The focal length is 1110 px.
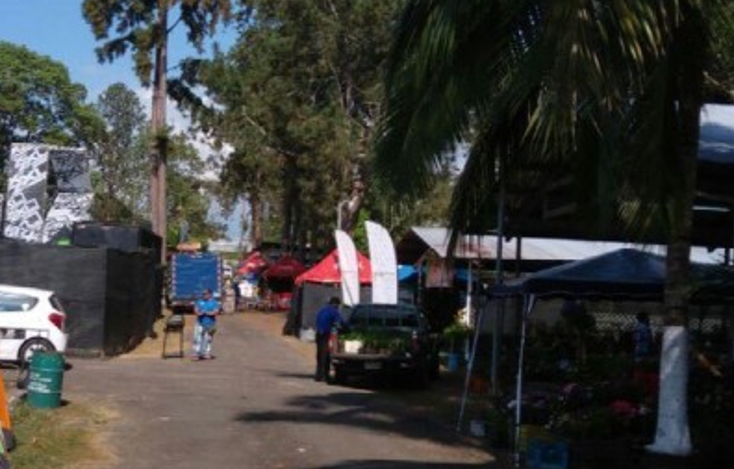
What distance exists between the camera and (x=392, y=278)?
29058mm

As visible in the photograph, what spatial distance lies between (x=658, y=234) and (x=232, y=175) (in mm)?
37607

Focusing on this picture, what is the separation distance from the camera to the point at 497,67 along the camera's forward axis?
12.0 metres

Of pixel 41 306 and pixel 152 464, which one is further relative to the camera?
pixel 41 306

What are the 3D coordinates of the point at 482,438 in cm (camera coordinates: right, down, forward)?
(152, 269, 1465)

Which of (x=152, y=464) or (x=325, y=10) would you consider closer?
(x=152, y=464)

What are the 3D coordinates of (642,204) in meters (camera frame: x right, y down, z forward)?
(2.70, -0.29, 11.05)

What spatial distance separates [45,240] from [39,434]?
26.7 m

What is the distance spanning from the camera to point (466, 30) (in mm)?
11756

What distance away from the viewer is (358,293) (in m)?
30.3

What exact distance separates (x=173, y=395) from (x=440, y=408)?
440 centimetres

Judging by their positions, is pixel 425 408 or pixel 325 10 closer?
pixel 425 408

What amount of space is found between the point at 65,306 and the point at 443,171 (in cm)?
1484

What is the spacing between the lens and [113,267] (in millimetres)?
26203

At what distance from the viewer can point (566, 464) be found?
1184cm

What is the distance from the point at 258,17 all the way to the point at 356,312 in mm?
23409

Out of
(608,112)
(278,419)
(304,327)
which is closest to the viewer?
(608,112)

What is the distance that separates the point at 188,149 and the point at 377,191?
6263 centimetres

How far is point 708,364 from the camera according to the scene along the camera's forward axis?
15551 mm

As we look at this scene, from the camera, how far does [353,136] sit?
1610 inches

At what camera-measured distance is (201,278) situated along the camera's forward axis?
4588 cm

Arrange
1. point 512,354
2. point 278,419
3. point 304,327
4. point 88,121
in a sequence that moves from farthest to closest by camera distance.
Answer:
1. point 88,121
2. point 304,327
3. point 512,354
4. point 278,419

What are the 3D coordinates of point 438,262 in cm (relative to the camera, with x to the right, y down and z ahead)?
(220, 86, 3438)
